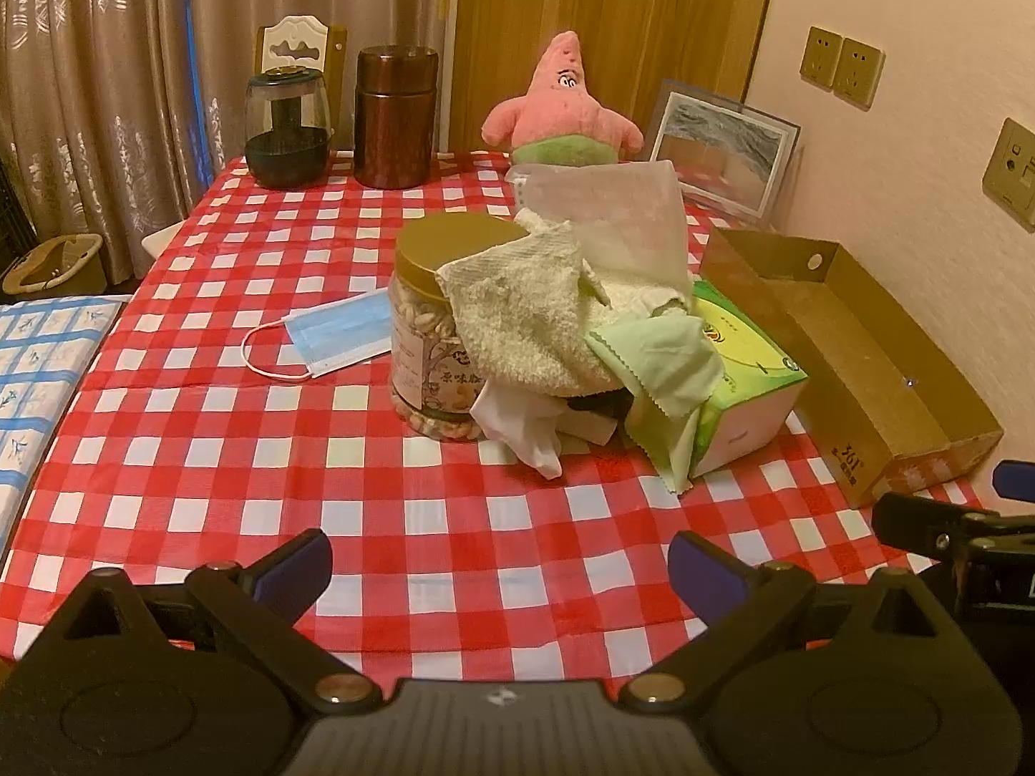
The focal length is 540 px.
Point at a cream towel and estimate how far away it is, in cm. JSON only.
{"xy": [530, 318], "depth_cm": 30.4}
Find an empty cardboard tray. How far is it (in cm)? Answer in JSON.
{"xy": [866, 353], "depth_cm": 50.7}
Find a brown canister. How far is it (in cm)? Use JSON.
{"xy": [395, 117], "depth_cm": 61.6}
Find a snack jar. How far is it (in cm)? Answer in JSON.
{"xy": [429, 353], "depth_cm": 33.4}
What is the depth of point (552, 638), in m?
0.282
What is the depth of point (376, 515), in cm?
33.4
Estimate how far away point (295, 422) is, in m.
0.380
